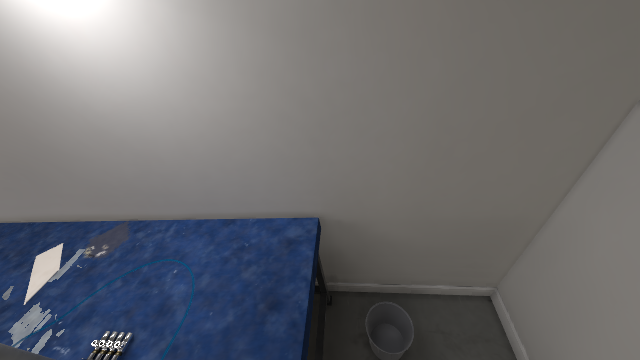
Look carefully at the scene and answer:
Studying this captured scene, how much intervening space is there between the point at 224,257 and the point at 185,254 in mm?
194

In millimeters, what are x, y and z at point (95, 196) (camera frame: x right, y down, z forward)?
(-1150, 85, 1223)

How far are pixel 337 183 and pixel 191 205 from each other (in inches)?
29.66

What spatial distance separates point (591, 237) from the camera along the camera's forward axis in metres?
0.845

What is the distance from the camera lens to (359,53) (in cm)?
67.2

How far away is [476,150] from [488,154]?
0.161 feet

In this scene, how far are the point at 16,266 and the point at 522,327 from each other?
253.9 cm

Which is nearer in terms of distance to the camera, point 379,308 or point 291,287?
point 291,287

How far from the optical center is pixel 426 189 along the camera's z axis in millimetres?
985

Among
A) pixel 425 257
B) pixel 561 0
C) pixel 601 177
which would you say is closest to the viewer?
pixel 561 0

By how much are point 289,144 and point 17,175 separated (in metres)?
1.397

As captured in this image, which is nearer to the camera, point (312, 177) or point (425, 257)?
point (312, 177)

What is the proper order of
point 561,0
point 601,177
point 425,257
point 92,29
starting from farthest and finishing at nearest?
point 425,257, point 601,177, point 92,29, point 561,0

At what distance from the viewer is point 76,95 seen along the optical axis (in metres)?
0.843

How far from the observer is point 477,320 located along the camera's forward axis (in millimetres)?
1424

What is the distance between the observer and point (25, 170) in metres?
1.138

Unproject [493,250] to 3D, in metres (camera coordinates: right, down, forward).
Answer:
(0.885, 0.360, 1.218)

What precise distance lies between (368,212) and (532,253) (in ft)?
2.671

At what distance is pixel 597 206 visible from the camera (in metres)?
0.819

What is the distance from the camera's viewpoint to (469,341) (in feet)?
4.443

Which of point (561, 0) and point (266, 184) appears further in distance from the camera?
point (266, 184)

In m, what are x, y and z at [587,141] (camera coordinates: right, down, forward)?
(0.877, -0.126, 0.783)

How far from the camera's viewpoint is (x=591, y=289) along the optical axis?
2.798ft
